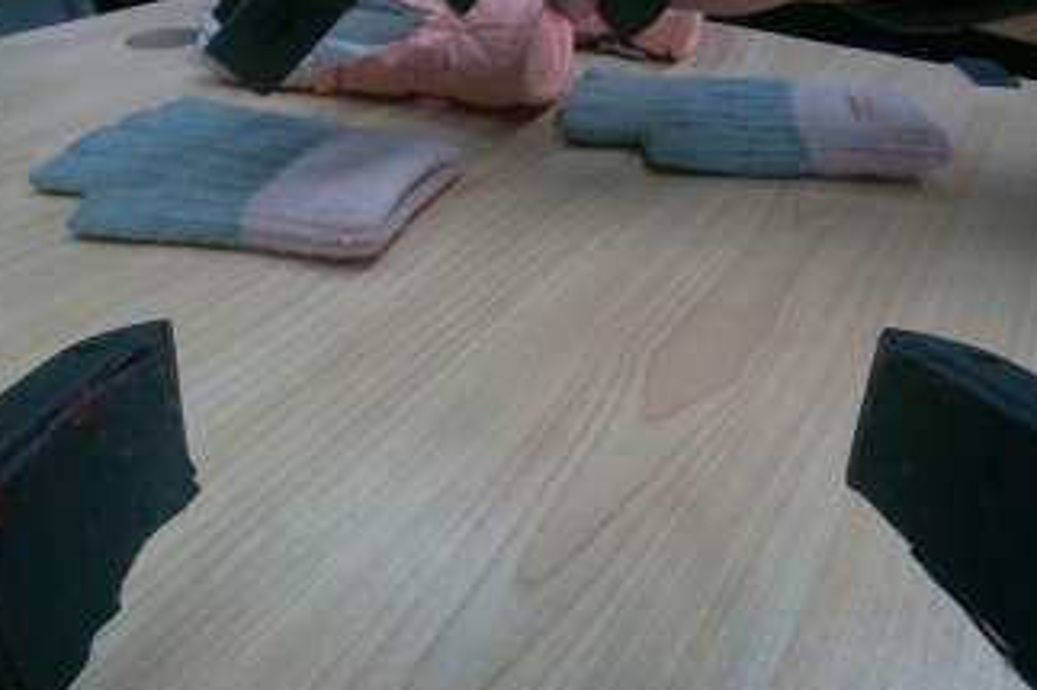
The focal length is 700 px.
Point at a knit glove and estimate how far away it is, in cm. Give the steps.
Pixel: (210, 174)
Edge pixels: (54, 161), (438, 192)
Size in the image = sqrt((438 - 54)**2 + (192 - 161)**2) = 385 px
True size ~ 15.7 cm
Distance from the camera = focal length * true size / size in the image = 700 * 15.7 / 385 = 28.5 cm
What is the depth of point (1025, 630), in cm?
6.8
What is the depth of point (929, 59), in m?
0.439
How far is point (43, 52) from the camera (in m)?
0.417
